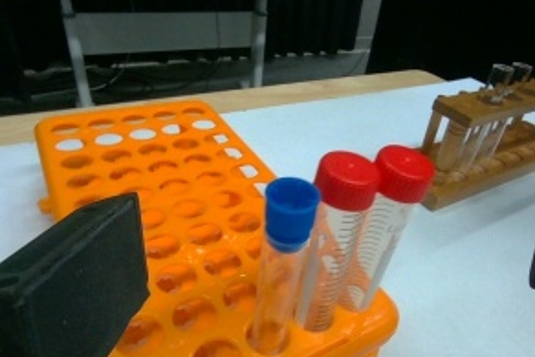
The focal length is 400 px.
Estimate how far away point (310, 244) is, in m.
0.14
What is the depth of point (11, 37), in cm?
130.1
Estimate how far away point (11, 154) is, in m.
0.32
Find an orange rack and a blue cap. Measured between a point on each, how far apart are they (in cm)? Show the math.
Orange rack: pixel (163, 152), depth ≈ 26.8 cm
Blue cap: pixel (290, 193), depth ≈ 11.9 cm
Offset across the image ≈ 9.3 cm
Depth offset = 26.8 - 11.9 = 14.9 cm
Distance = sqrt(offset across the image^2 + depth offset^2) = sqrt(9.3^2 + 14.9^2) = 17.6 cm
